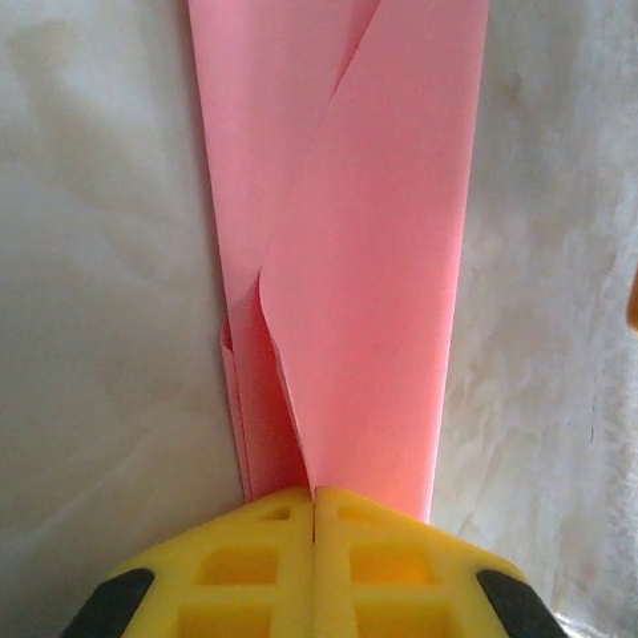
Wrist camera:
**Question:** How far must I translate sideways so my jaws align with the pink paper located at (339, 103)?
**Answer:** Estimate: 0.5 cm to the right.

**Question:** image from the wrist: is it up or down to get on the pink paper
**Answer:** It's up.

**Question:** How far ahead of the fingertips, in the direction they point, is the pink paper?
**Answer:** 3.5 cm more.

